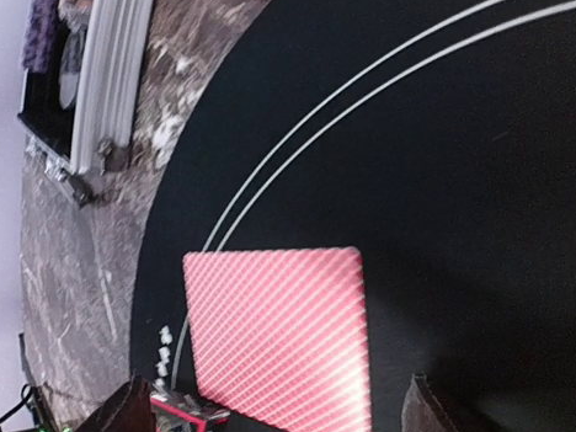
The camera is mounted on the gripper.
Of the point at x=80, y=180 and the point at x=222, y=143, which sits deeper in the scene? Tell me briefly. The point at x=80, y=180, I'd say.
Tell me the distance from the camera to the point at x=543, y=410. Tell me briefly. Approximately 0.076 metres.
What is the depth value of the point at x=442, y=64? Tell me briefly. About 0.091 metres from the camera.
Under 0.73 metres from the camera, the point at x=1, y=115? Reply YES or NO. YES.
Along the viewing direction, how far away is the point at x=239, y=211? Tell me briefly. It's about 0.147 metres away.
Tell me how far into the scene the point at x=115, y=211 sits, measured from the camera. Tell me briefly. 0.237 metres.
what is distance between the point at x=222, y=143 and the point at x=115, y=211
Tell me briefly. About 0.118 metres apart.
